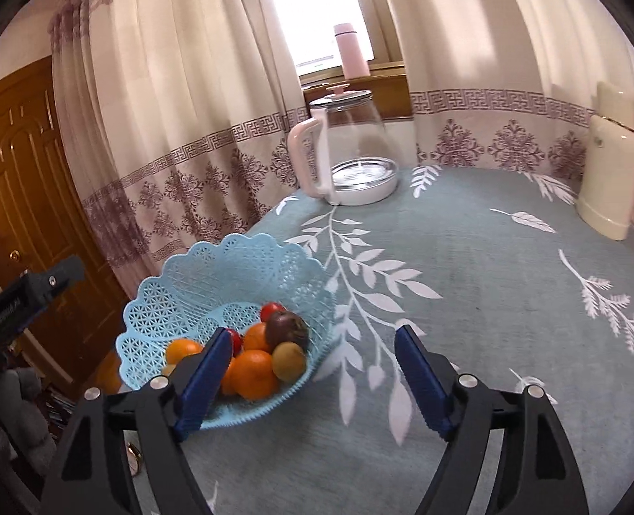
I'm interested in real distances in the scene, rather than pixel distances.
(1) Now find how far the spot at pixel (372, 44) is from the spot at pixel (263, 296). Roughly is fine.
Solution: 73 centimetres
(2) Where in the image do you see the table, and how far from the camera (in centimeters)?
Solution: (483, 287), 23 centimetres
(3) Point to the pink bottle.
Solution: (351, 52)
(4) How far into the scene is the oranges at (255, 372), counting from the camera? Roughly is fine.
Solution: 17 centimetres
